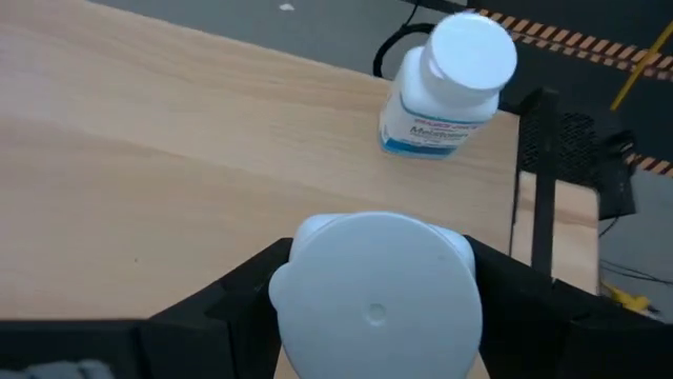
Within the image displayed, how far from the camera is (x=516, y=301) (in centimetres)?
7.1

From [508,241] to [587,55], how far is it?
1.76 metres

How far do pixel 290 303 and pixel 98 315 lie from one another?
0.16 m

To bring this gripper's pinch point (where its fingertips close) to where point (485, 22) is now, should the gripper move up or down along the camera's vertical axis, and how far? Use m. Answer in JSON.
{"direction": "up", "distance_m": 0.094}

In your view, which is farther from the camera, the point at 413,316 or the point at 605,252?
the point at 605,252

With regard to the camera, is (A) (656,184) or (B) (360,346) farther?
(A) (656,184)

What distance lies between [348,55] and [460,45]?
132.9 centimetres

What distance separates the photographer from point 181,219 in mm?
195

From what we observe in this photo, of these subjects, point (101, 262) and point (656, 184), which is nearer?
point (101, 262)

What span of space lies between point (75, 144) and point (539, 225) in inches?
10.55

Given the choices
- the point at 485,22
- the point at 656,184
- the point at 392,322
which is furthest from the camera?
the point at 656,184

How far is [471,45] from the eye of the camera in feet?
0.48

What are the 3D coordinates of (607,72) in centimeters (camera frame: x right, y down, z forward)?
(119.0, -52.8, 149.1)

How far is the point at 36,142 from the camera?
0.646 feet

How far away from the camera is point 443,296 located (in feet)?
0.22

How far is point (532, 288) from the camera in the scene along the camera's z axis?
0.228ft

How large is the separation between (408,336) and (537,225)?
14.8 cm

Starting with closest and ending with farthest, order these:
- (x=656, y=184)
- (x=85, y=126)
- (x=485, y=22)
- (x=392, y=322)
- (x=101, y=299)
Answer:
(x=392, y=322) < (x=485, y=22) < (x=101, y=299) < (x=85, y=126) < (x=656, y=184)

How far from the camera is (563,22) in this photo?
60.70 inches

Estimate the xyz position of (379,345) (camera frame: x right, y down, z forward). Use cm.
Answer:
(0.8, 3.1, 6.8)

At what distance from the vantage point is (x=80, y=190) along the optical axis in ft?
0.63

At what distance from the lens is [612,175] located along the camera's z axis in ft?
2.36

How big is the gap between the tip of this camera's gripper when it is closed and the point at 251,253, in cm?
10.6

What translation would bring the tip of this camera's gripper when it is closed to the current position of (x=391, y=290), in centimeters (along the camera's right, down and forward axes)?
(0.0, 0.1, -4.1)

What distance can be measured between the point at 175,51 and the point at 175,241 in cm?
12.5

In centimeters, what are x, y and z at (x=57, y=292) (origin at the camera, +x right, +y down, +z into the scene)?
(-14.8, 5.3, 17.8)

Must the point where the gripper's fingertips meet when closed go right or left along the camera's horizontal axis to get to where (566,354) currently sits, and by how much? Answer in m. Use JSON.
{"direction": "right", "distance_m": 0.029}
